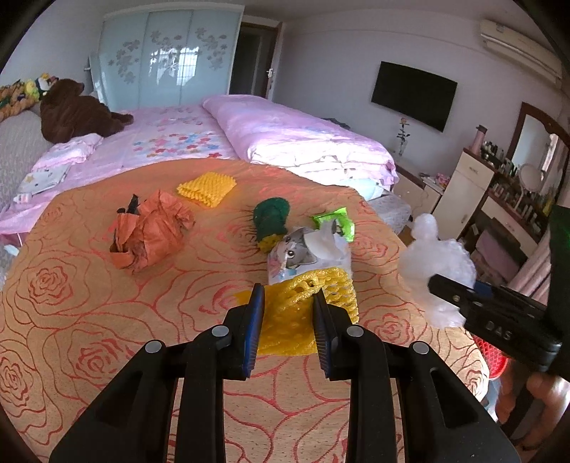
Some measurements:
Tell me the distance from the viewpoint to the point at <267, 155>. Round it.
0.71m
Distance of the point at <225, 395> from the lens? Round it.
0.13m
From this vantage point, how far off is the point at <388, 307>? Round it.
0.22m
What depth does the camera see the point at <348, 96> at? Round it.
2.27m
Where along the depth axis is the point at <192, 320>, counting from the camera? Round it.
0.17m
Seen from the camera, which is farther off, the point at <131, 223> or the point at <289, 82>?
the point at <289, 82>
